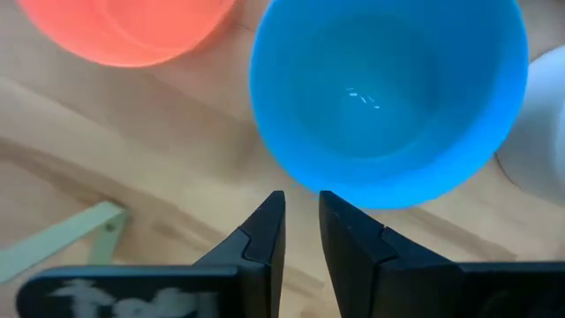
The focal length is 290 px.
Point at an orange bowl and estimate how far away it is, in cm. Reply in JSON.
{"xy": [128, 26], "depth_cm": 17.6}
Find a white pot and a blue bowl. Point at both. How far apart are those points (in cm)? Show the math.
White pot: pixel (538, 132), depth ~ 14.0 cm
Blue bowl: pixel (383, 97), depth ~ 17.1 cm
Gap across the image ~ 7.0 cm
Depth gap = 17.1 - 14.0 = 3.1 cm
Total distance = sqrt(gap across the image**2 + depth gap**2) = sqrt(7.0**2 + 3.1**2) = 7.7 cm
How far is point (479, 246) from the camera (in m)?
0.183
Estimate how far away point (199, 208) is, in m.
0.195
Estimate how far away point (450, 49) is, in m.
0.148
